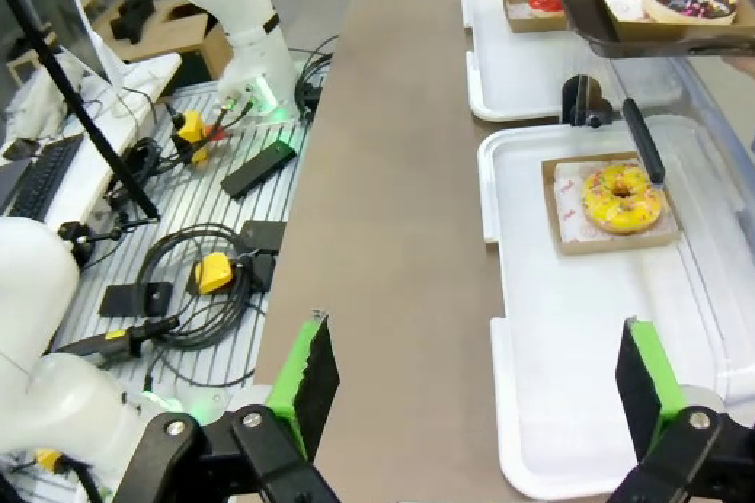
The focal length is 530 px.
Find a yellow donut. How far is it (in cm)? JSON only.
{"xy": [620, 199], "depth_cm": 57.2}
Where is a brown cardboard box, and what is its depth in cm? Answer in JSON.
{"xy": [649, 239], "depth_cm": 55.0}
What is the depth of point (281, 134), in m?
1.034
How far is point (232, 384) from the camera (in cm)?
66.3
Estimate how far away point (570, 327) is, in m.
0.503
